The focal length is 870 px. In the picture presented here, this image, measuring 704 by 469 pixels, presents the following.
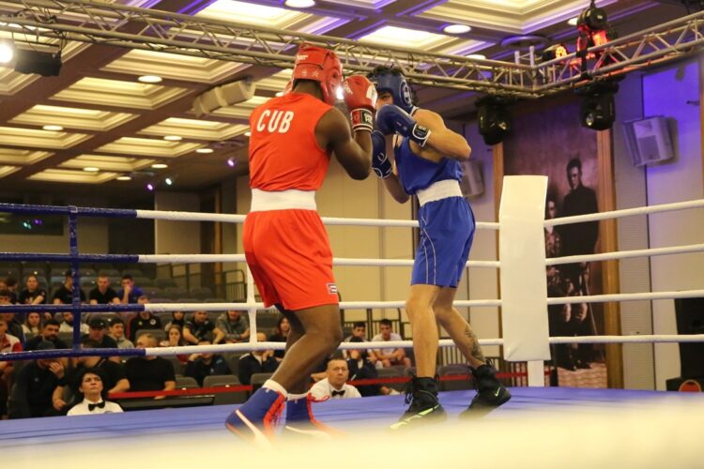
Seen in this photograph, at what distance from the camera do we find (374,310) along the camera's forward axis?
12391mm

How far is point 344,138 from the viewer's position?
257cm

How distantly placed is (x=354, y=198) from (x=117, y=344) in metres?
6.04

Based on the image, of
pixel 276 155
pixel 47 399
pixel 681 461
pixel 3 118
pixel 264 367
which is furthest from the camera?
pixel 3 118

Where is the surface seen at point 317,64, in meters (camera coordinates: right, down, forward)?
(-0.11, -0.53, 2.68)

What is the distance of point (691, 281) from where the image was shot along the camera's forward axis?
28.5 ft

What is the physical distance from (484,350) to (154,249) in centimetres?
885

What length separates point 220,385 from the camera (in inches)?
254

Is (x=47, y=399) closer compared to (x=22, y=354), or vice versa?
(x=22, y=354)

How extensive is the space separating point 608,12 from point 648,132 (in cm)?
157

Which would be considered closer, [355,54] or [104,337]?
[104,337]

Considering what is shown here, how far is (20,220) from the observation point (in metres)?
17.3

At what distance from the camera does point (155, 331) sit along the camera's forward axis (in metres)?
7.60

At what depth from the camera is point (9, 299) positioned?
7.14m

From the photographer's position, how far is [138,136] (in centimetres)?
1210

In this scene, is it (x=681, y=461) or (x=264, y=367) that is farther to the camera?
(x=264, y=367)

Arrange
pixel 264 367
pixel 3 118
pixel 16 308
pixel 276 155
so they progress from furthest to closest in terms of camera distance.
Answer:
pixel 3 118
pixel 264 367
pixel 16 308
pixel 276 155

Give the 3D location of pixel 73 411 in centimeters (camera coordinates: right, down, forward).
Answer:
(-163, 104, 509)

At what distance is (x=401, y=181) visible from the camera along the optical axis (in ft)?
11.1

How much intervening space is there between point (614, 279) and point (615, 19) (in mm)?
2701

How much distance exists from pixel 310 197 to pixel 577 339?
7.52ft

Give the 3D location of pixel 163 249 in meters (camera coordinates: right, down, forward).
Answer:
(-3.67, 0.28, 16.94)

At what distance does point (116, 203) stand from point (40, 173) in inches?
119
